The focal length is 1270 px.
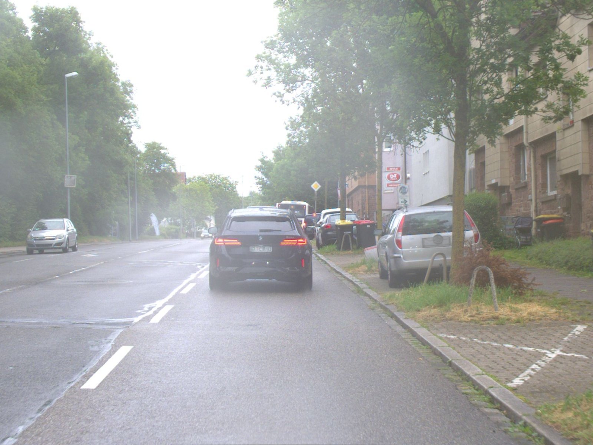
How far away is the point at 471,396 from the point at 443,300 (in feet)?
23.4

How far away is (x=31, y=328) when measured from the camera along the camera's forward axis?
1553cm

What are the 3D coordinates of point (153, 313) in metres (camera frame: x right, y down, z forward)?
(-2.03, 1.29, 17.99)

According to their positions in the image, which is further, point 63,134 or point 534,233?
point 63,134

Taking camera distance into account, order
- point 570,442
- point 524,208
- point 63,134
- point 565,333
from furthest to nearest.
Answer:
point 63,134 > point 524,208 > point 565,333 > point 570,442

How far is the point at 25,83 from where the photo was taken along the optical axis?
59.2 m

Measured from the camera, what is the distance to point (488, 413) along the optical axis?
954cm

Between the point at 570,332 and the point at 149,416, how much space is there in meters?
6.86

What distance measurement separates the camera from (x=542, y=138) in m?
36.8

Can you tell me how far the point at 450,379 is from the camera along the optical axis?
11.5 m

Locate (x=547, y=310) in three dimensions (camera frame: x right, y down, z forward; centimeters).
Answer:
(323, 112, 1642)

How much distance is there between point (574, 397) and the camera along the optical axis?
10.0m

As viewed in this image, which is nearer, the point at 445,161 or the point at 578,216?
the point at 578,216

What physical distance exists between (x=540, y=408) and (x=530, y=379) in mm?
1559

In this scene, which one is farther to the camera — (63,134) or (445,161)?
(63,134)

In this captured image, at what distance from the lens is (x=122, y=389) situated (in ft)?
34.8

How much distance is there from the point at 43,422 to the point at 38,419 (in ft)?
0.94

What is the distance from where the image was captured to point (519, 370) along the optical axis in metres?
11.6

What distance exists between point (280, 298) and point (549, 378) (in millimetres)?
11100

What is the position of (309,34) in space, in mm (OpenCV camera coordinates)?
(324, -4671, 31797)

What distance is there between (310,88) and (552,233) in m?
14.8

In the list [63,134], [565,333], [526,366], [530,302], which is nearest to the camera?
[526,366]

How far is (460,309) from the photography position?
1672 cm
